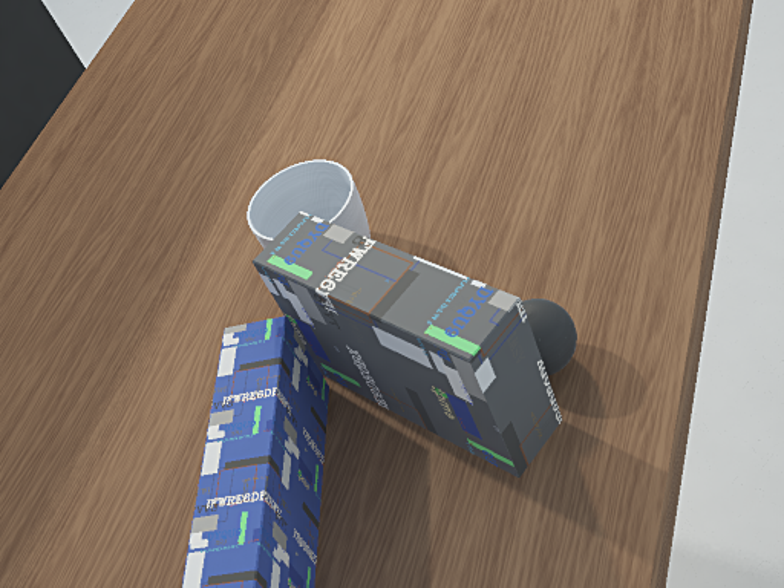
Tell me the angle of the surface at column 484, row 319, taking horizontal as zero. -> 0°
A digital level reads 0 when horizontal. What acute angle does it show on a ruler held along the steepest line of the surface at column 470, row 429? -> 90°
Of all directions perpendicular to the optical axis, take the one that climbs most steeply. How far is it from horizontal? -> 45°
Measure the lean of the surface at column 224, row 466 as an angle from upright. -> 90°
